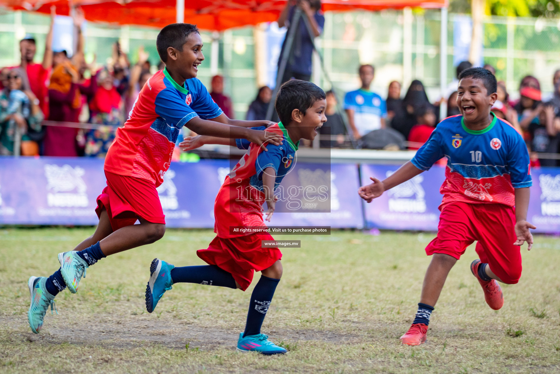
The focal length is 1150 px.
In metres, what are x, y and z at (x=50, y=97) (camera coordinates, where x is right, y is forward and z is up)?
(-3.71, 18.59, 1.44)

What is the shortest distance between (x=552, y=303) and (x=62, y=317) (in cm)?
431

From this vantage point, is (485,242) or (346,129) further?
(346,129)

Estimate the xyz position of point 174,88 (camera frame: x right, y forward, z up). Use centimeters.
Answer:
(-68, 736, 63)

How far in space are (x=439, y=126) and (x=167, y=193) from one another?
404 inches

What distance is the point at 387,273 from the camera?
1247cm

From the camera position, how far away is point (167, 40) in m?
7.43

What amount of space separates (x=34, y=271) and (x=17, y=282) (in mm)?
1018

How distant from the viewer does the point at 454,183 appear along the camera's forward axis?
8312 mm

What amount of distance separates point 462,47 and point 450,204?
35106 millimetres

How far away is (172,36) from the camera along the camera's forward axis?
24.3 ft

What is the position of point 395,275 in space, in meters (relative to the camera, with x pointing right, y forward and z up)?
(1.23, 12.22, -0.94)

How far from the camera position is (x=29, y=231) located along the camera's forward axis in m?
17.2

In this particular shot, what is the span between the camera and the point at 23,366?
5.99 m

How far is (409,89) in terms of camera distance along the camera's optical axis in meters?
22.7

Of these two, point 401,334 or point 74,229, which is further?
point 74,229

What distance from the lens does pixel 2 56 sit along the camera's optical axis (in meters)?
39.2

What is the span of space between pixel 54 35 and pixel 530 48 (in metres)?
17.5

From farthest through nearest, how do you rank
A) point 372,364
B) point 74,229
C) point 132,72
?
point 132,72 → point 74,229 → point 372,364

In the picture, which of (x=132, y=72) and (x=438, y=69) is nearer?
(x=132, y=72)

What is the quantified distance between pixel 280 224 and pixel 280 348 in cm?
1144

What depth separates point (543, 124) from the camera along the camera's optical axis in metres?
21.9

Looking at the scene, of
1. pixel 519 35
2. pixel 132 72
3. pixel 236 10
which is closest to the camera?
pixel 132 72
